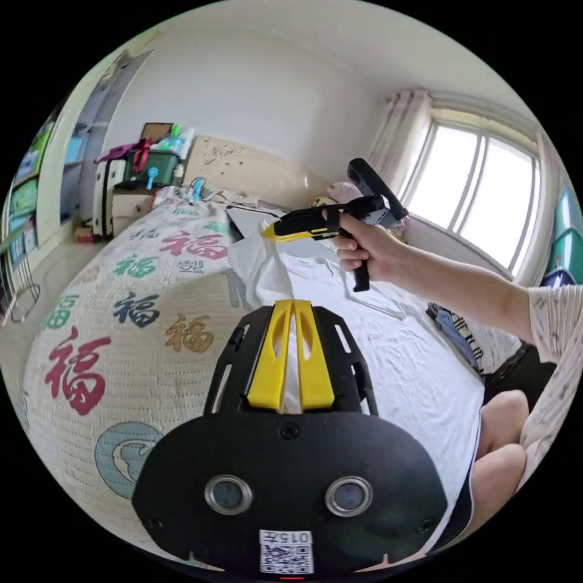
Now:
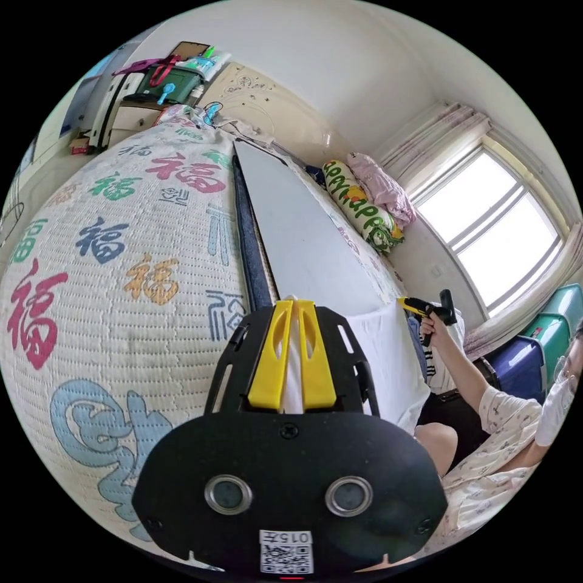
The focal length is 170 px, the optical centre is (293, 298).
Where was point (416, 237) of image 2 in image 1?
[417, 237]
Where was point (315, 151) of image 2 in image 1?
[298, 196]
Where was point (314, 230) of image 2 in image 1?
[320, 265]
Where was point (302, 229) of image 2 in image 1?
[308, 267]
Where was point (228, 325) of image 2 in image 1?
hidden
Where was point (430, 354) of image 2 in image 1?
[471, 338]
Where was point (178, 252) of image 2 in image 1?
[206, 310]
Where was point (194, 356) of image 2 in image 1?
hidden
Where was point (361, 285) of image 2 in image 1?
[379, 299]
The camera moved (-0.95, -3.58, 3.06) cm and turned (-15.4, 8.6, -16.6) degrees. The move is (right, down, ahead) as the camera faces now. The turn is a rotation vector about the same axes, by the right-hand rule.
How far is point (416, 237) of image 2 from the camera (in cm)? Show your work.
In image 1: (417, 237)
Lens distortion: too large to triangulate
Depth by eye: about 168.5 cm
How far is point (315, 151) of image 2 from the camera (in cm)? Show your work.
In image 1: (298, 196)
Lens distortion: too large to triangulate
Depth by eye: about 185.4 cm
